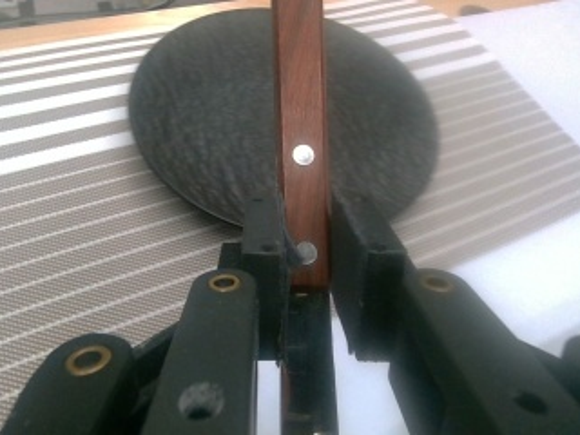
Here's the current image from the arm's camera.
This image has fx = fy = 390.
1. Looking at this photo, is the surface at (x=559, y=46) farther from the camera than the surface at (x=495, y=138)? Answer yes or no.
Yes
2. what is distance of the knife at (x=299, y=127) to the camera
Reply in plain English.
Close to 98 mm.
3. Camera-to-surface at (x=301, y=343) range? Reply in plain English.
Around 90 mm.
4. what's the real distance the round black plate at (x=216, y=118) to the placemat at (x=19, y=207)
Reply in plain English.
Roughly 131 mm.
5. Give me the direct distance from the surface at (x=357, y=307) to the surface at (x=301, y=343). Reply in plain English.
Best guess: 19 mm.
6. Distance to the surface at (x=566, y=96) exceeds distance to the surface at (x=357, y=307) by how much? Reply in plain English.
I'd say 286 mm.
